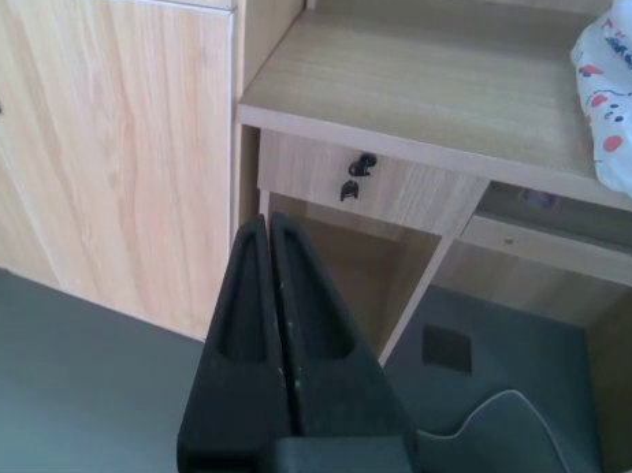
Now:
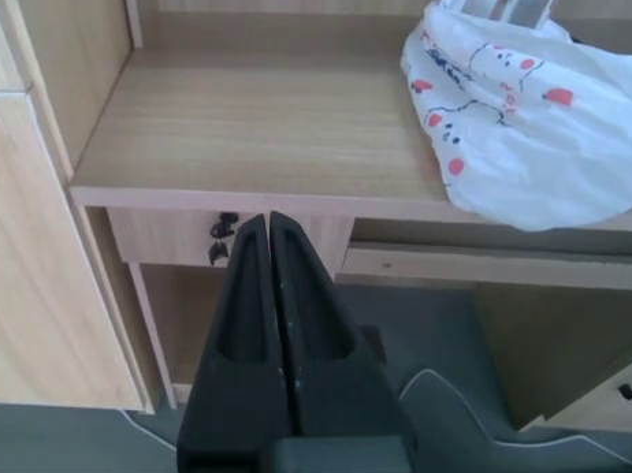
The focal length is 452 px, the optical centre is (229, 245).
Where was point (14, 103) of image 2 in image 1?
[218, 19]
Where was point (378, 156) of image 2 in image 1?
[527, 130]
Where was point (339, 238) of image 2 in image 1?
[468, 200]
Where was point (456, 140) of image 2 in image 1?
[619, 118]
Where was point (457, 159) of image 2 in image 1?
[616, 136]
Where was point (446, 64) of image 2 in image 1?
[625, 51]
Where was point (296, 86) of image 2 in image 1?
[454, 60]
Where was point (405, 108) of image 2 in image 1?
[566, 95]
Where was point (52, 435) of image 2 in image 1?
[144, 347]
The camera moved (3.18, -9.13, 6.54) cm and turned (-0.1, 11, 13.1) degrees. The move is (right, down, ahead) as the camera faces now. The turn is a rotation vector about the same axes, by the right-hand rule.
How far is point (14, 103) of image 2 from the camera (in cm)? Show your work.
Match in image 1: (218, 19)
Lens distortion: small
With the camera's turn undone = (218, 19) rotated by (0.1, -11, -13.1) degrees = (77, 29)
Disparity in y = 29 - 103 = -74 px
Pixels from centre = 29 - 245 = -216 px
Depth = (focal length × move down - pixels from centre × move ahead) / disparity = (452 × (-9.13) - (-216) × 6.54) / (-74) = (-4126.76 - (-1412.64)) / (-74) = -2714.12 / (-74) = 36.7 cm
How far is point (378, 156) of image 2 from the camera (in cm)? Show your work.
Match in image 1: (527, 130)
Lens distortion: small
With the camera's turn undone = (527, 130) rotated by (0.1, -11, -13.1) degrees = (387, 90)
Disparity in y = 90 - 156 = -66 px
Pixels from centre = 90 - 245 = -155 px
Depth = (focal length × move down - pixels from centre × move ahead) / disparity = (452 × (-9.13) - (-155) × 6.54) / (-66) = (-4126.76 - (-1013.7)) / (-66) = -3113.06 / (-66) = 47.2 cm
